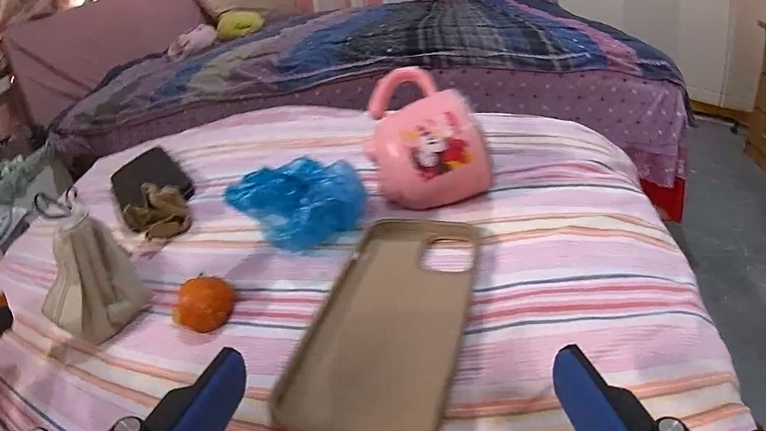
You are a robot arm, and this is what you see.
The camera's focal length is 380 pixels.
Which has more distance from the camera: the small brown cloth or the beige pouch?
The small brown cloth.
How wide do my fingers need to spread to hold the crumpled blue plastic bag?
75 mm.
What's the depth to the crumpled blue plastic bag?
229 mm.
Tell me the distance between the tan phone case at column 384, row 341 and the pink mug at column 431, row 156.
118 mm.
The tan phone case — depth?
183 mm.
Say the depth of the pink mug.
235 mm.
